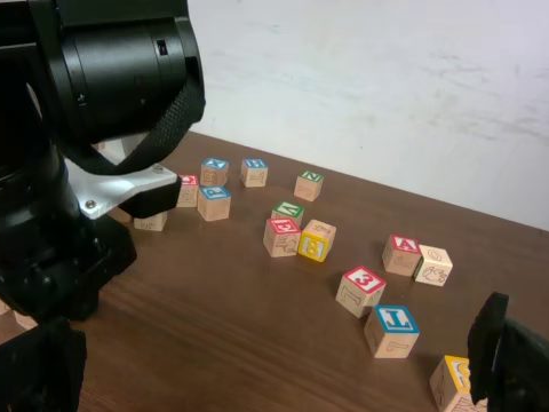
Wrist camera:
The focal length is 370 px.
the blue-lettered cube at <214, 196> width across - 3.8 centimetres
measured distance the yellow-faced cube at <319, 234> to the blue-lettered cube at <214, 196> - 13.0 centimetres
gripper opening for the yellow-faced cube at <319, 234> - 3.3 centimetres
